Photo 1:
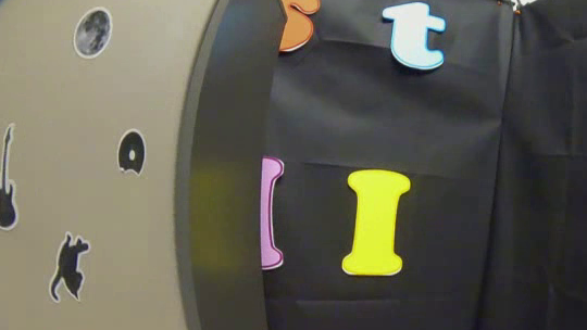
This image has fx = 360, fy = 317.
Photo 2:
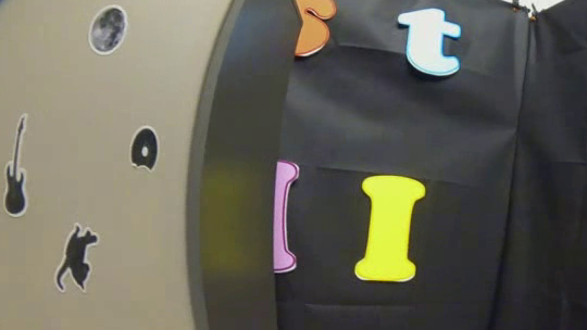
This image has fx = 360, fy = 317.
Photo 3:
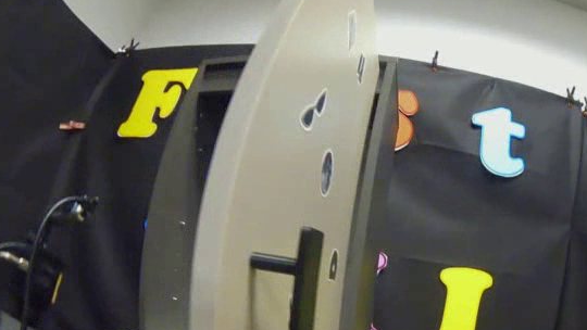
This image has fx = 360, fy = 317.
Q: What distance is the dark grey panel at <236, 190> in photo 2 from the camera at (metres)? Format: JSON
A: {"value_m": 0.509}
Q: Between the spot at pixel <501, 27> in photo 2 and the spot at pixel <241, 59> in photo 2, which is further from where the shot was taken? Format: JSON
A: {"value": "spot at pixel <501, 27> in photo 2"}
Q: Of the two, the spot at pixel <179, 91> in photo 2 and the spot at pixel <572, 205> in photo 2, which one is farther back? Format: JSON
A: {"value": "spot at pixel <572, 205> in photo 2"}
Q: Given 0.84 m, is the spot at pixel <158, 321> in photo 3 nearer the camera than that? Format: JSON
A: {"value": true}
